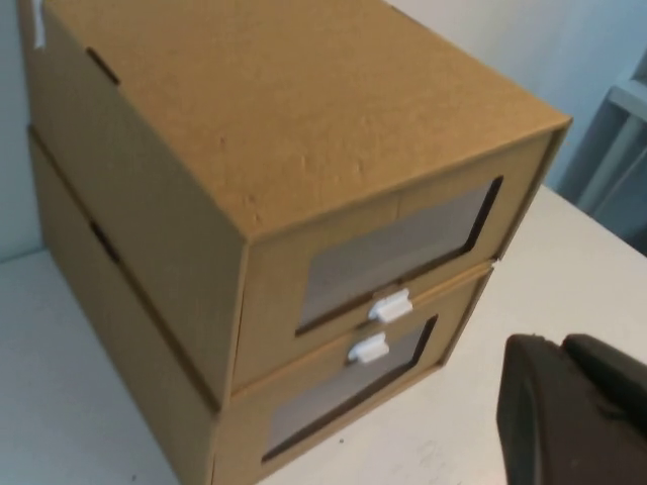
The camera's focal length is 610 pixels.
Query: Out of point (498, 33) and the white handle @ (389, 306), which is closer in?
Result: The white handle @ (389, 306).
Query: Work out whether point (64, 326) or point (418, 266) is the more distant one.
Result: Point (64, 326).
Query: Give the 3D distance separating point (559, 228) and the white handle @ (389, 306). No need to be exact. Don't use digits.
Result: Forty-six centimetres.
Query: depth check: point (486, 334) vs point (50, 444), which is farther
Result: Point (486, 334).
